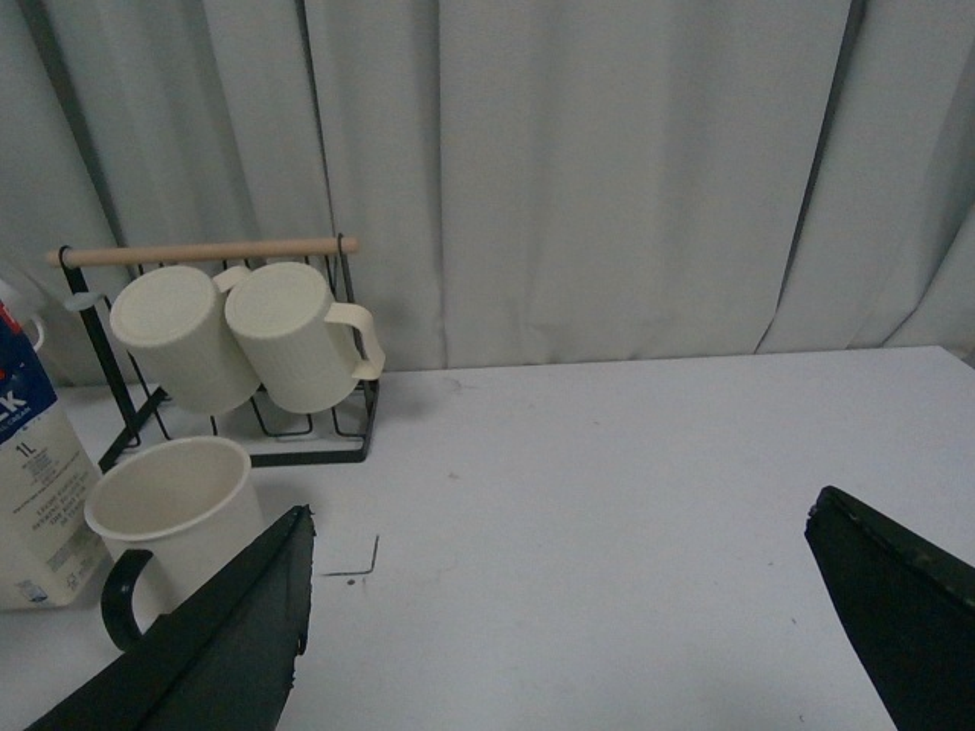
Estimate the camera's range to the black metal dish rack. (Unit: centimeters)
56.4 cm
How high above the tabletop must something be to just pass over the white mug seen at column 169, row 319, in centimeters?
17.1 cm
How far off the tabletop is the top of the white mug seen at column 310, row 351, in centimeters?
17.0 cm
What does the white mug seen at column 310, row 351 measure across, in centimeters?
8.6 cm
